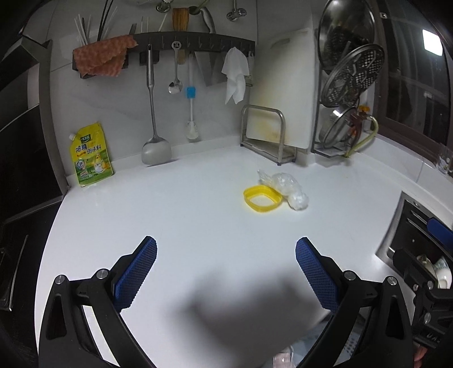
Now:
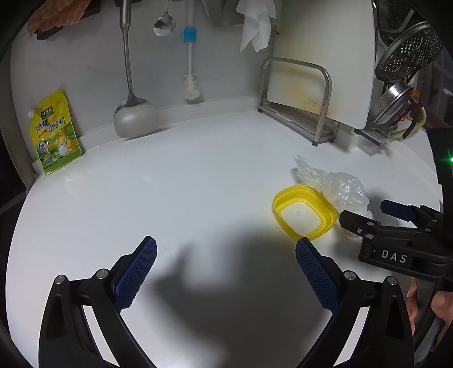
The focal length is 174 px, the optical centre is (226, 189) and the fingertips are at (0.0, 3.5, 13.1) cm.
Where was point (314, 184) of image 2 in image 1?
[268, 183]
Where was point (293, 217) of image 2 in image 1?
[256, 202]
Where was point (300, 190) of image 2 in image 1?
[261, 188]
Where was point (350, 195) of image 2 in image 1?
[285, 183]
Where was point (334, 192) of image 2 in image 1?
[276, 183]
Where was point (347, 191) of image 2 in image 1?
[283, 181]
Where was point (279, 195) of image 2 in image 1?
[247, 190]
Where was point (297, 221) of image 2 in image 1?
[259, 202]
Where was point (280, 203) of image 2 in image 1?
[249, 195]
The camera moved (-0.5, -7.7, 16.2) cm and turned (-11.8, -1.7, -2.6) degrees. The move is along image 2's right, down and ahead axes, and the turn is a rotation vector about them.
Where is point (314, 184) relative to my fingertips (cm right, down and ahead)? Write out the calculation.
Same point in image 1: (268, 183)
Lens distortion: too large to triangulate
Depth ≈ 18.8 cm
Right of the camera ≈ 10.5 cm
Down from the camera ≈ -0.6 cm
From the fingertips = (right, down, depth) − fingertips = (10.5, -0.6, 18.8) − (0.0, 3.5, 13.1) = (10.5, -4.1, 5.7) cm
Is that point where the fingertips would close? no
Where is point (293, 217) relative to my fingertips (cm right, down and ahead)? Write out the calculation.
Same point in image 1: (256, 202)
Lens distortion: small
With the camera's turn undone = (256, 202) rotated by (11.8, 1.7, 2.6) degrees = (262, 167)
Shift in y = 167 − 217 = -50 px
Pixels from centre = 167 − 189 = -22 px
Depth = (focal length × move down − pixels from centre × move ahead) ÷ shift = (174 × (-7.7) − (-22) × 16.2) ÷ (-50) = (-1339.8 − (-356.4)) ÷ (-50) = -983.4 ÷ (-50) = 19.7 cm
Right of the camera ≈ 8.0 cm
Down from the camera ≈ 3.4 cm
From the fingertips = (right, down, depth) − fingertips = (8.0, 3.4, 19.7) − (0.0, 3.5, 13.1) = (8.0, -0.1, 6.6) cm
Is that point where the fingertips would close? no
